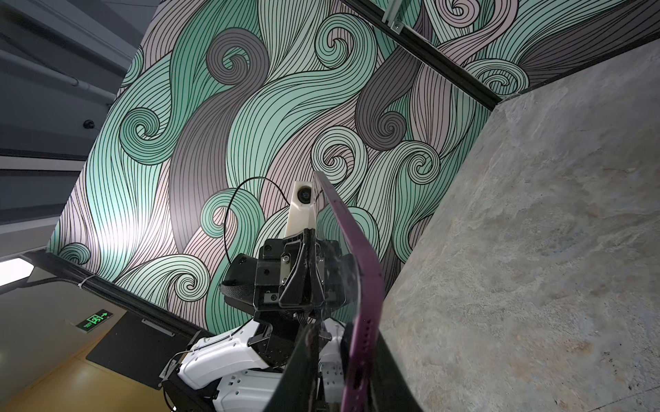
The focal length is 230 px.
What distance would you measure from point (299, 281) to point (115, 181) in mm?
758

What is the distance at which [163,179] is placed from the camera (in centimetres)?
66.8

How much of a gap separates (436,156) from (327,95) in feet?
1.23

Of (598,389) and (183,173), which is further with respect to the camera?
(183,173)

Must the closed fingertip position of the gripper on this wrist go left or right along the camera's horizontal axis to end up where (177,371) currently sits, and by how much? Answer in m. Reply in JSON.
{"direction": "left", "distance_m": 0.285}

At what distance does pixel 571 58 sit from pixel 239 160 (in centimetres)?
81.2

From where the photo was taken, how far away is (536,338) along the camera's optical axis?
11.76 inches

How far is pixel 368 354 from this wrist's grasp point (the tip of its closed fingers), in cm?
3.9

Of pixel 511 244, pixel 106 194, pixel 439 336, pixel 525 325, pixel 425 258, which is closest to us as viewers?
pixel 525 325

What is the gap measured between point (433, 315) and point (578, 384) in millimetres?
254

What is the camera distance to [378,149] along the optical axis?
71.4 centimetres

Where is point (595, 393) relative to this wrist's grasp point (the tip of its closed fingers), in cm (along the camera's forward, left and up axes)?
(13.5, -25.5, -12.8)

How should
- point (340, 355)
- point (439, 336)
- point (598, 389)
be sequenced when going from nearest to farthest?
point (340, 355)
point (598, 389)
point (439, 336)

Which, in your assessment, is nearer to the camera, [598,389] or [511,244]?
[598,389]

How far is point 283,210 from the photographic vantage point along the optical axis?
27.86 inches

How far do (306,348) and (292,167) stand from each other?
0.65 m

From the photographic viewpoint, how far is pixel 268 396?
42.4 cm

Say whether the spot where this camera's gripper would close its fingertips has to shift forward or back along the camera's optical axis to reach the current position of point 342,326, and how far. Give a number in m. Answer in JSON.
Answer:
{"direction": "back", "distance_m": 0.023}

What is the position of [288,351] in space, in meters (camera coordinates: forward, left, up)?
(0.326, 0.071, -0.196)

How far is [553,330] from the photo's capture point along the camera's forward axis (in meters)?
0.29

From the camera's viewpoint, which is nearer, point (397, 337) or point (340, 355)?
point (340, 355)

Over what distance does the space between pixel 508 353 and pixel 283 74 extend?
755 mm

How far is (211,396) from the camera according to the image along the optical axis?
419 millimetres

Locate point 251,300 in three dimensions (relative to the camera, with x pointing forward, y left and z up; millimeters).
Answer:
(311, 117, -122)

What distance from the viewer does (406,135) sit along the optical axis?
71.5 centimetres

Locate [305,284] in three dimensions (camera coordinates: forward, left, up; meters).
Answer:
(0.238, 0.034, -0.079)

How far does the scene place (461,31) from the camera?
1.913ft
